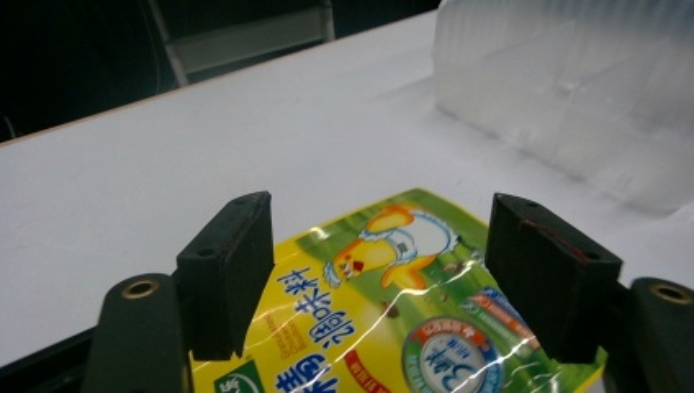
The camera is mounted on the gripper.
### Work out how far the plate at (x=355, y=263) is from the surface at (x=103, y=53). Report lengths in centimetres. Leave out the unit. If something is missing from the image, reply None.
None

